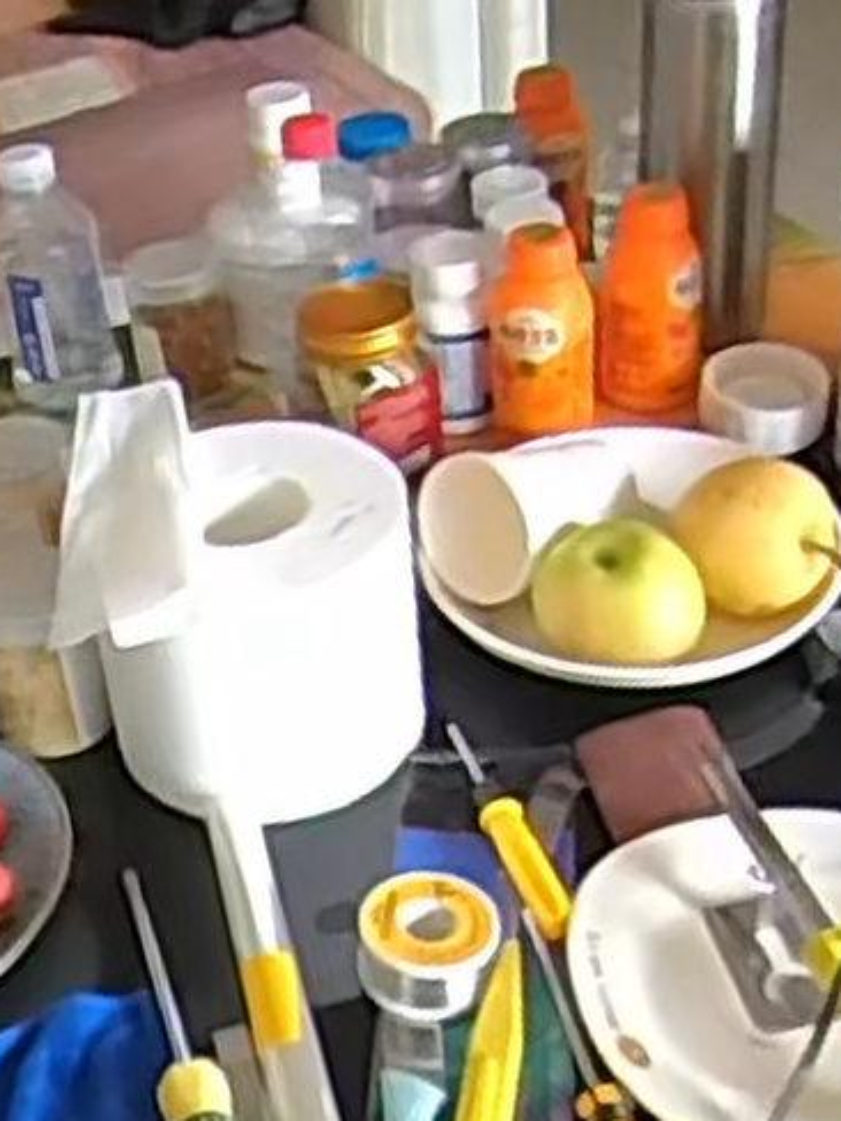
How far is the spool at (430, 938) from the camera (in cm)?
71.5
